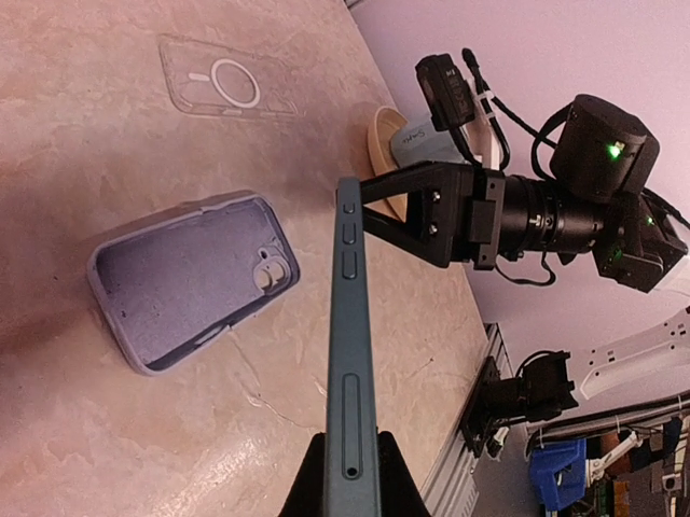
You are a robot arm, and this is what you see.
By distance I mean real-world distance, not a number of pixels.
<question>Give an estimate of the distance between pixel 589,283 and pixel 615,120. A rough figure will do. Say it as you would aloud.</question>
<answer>fifty-one centimetres</answer>
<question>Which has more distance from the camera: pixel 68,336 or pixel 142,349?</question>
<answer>pixel 142,349</answer>
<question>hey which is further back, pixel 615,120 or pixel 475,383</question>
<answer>pixel 475,383</answer>
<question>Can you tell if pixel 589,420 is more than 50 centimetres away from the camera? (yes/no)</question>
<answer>yes</answer>
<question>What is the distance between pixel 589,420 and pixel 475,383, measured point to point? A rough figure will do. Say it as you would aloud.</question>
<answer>thirty-seven centimetres</answer>
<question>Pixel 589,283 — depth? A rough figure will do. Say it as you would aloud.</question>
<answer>sixty-one centimetres</answer>
